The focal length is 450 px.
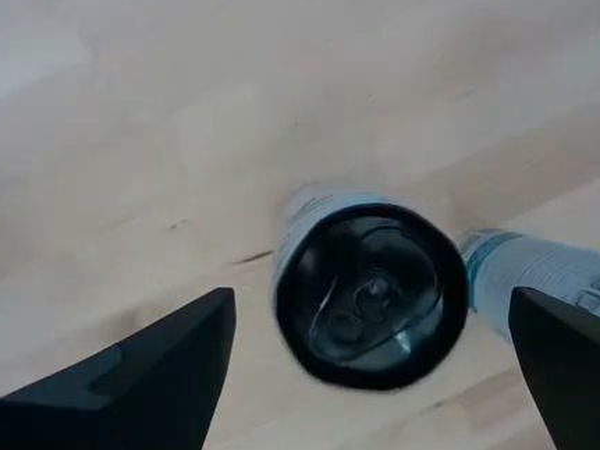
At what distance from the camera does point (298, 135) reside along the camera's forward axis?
10.46 inches

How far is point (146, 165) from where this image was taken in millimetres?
265

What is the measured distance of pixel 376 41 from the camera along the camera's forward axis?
261 millimetres

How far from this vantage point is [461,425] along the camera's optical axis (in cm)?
29.1

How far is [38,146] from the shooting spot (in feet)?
0.859

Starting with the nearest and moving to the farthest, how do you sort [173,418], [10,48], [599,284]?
[173,418]
[599,284]
[10,48]

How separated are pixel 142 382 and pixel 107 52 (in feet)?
0.786

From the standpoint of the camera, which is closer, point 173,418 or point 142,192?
point 173,418

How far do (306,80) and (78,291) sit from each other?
0.183 metres

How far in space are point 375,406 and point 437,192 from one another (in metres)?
0.142

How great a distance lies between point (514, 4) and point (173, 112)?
21.1 cm

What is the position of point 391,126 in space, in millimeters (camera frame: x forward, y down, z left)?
(267, -59, -55)

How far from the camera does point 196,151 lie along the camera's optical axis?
26.5 cm

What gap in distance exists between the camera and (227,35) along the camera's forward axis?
258 millimetres

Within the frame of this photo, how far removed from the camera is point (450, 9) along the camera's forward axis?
0.260m

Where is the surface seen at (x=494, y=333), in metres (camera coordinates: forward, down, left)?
(0.284, 0.071, -0.127)

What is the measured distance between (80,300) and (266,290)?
110 mm

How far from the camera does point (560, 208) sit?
277 mm

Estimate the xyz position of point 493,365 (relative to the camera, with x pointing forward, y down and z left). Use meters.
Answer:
(0.287, 0.092, -0.127)

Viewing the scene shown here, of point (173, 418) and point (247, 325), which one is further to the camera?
point (247, 325)

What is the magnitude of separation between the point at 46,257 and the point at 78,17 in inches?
5.37

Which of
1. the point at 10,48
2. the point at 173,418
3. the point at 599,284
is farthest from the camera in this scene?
the point at 10,48
